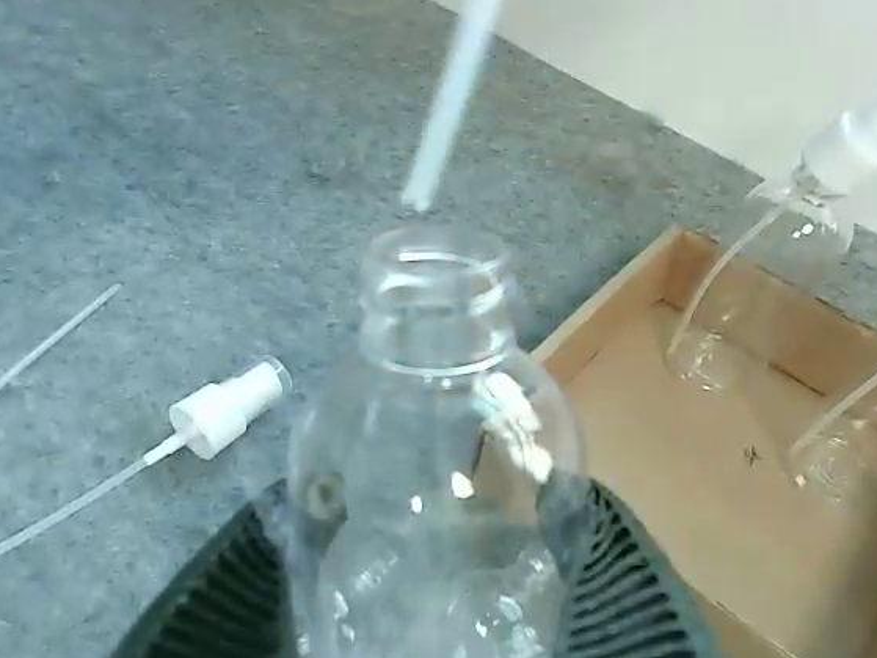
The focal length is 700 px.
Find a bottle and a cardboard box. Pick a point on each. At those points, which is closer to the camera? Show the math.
Bottle: pixel (730, 332), depth: about 32.4 cm
Cardboard box: pixel (824, 595), depth: about 25.3 cm
Comparison: 25.3 < 32.4
Answer: cardboard box
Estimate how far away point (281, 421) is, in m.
0.27
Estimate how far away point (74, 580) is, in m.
0.22
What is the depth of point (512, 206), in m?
0.38
